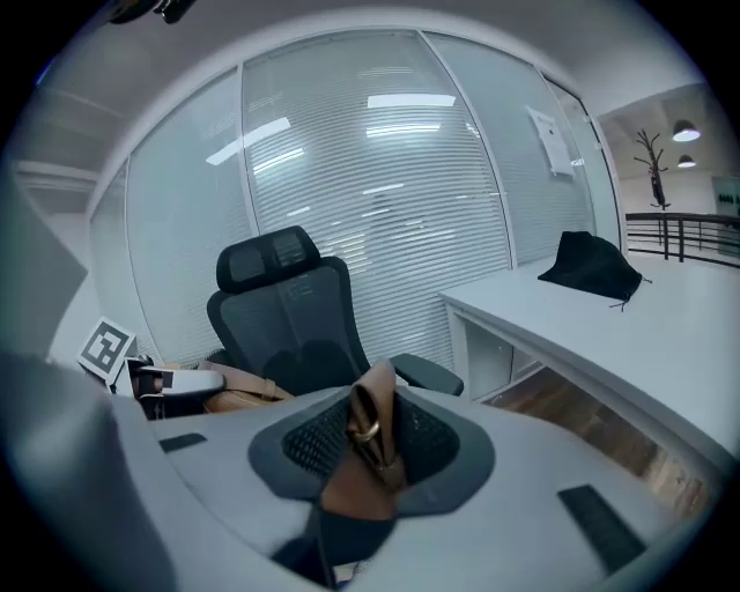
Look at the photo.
> Looking at this photo, what's the depth of the strap seen at (372, 431)? Answer in meters. No need to be exact. Leave out the unit.
0.09
> Judging from the image, how far is the strap seen at (372, 431) from the spot at (500, 171)? Answer in meters. No need to be exact. Leave out the unit.
1.07
> Tell me the distance from the viewpoint to the spot at (278, 371). Answer in meters. No need to be exact. Leave out the unit.
0.54
